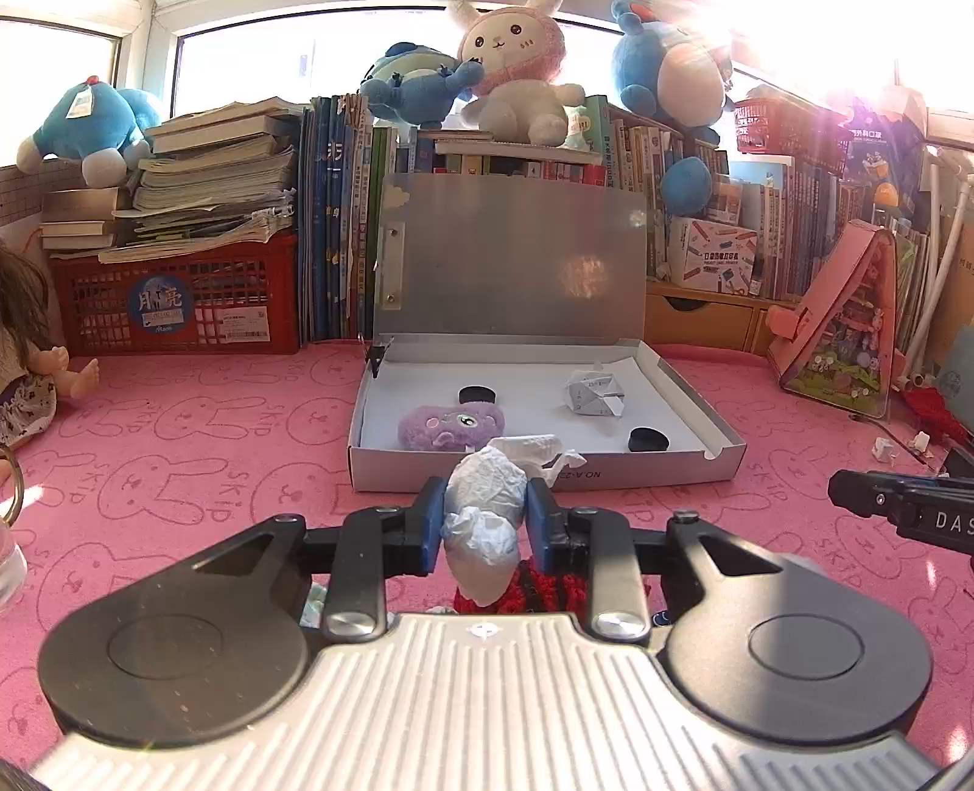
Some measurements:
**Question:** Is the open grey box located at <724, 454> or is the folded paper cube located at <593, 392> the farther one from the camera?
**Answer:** The folded paper cube.

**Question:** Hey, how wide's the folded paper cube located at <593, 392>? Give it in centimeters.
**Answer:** 5 cm.

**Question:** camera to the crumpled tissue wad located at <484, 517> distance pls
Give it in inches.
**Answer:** 5 in.

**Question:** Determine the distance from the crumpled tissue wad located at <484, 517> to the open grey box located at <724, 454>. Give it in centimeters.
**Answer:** 26 cm.

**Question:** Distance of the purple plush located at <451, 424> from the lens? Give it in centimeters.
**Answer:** 31 cm.

